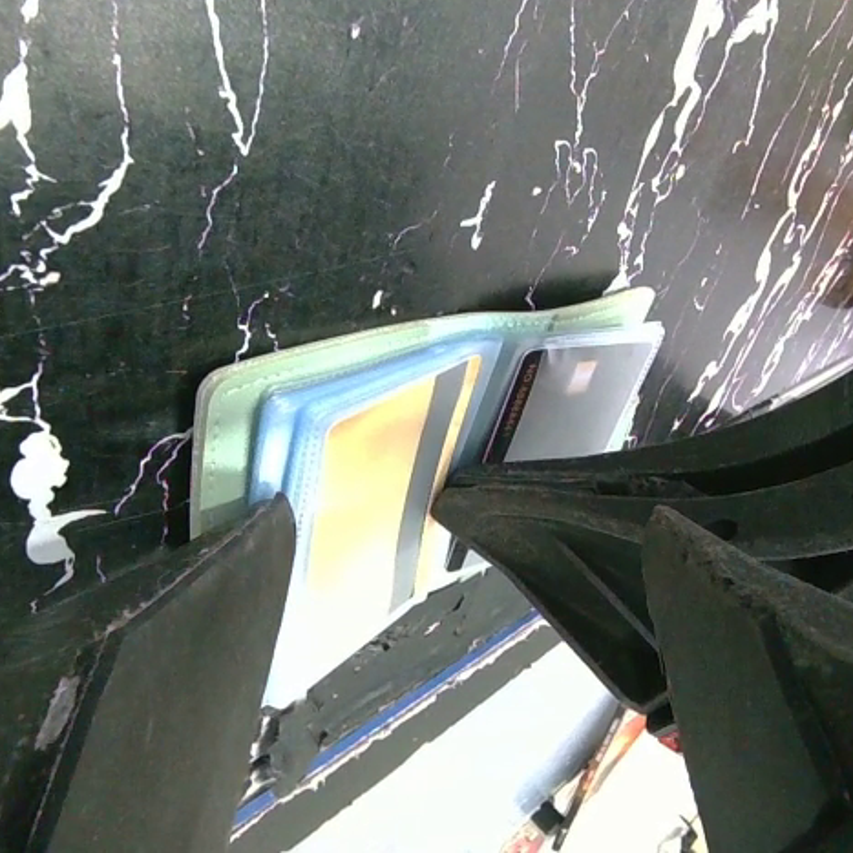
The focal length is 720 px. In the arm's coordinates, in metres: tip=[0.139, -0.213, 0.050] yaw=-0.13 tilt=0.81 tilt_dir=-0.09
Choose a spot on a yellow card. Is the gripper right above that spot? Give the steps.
Yellow card: at (368, 470)
Going straight down, the gripper lands at: (376, 441)
Gap right in the picture ≈ -0.003 m
Gap up in the picture ≈ -0.007 m
Picture right, in the arm's axes = (cos(yaw), sin(yaw)) = (cos(-0.13), sin(-0.13)) = (0.992, -0.130)
Picture up, in the arm's axes = (-sin(yaw), cos(yaw)) = (0.130, 0.992)
Move = gap right × picture right + gap up × picture up = -0.003 × (0.992, -0.130) + (-0.007) × (0.130, 0.992) = (-0.004, -0.007) m
New position = tip + move = (0.139, -0.213) + (-0.004, -0.007) = (0.135, -0.220) m
Length of the move = √((-0.004)² + (-0.007)²) = 0.008 m
Lined up (within 0.02 m)? 0.008 < 0.02, so yes
